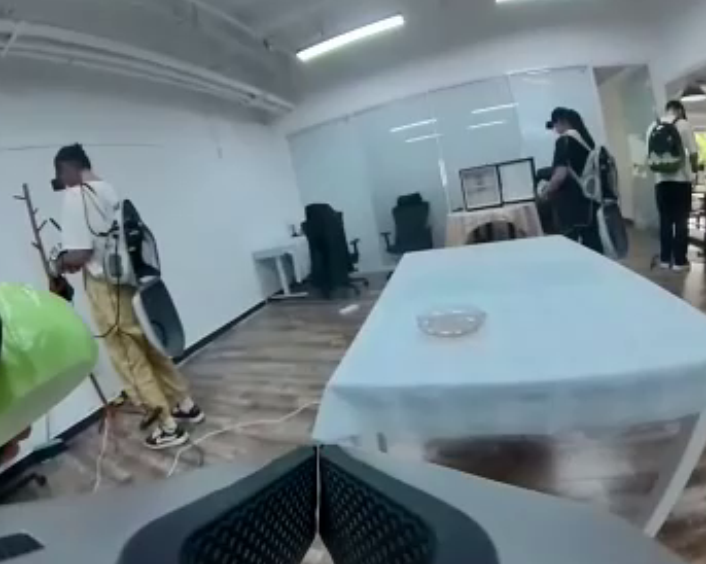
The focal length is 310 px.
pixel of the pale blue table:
column 556, row 332
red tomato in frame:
No
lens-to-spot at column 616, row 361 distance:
0.43 meters
